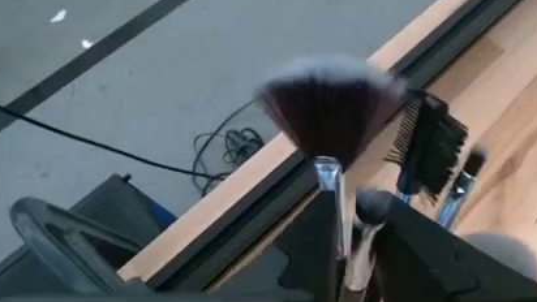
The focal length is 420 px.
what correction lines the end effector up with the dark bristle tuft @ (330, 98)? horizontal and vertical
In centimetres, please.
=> That's 0.7 cm to the left and 2.7 cm up.
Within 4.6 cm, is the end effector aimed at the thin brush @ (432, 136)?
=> Yes
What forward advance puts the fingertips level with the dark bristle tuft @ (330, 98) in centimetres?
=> Something like 1.3 cm.
